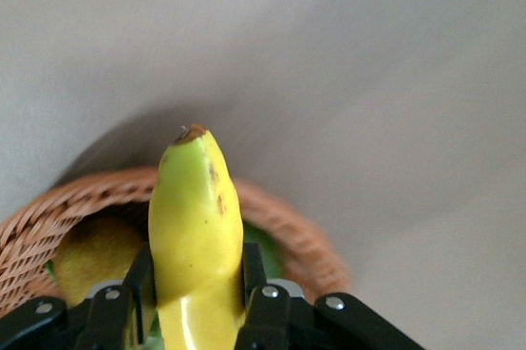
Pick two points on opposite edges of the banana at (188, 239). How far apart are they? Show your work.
Physical size ≈ 3.6 cm
Edge pixels: (149, 239), (243, 239)
Size in the image = 243 - 149 = 94 px
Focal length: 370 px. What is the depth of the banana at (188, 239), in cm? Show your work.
Depth = focal length * physical size / size in the image = 370 * 3.6 / 94 = 14.2 cm
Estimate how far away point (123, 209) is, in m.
0.24
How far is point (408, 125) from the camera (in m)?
0.26
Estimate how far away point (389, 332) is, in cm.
9.5
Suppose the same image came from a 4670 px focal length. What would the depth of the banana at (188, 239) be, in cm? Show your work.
Depth = focal length * physical size / size in the image = 4670 * 3.6 / 94 = 178.9 cm
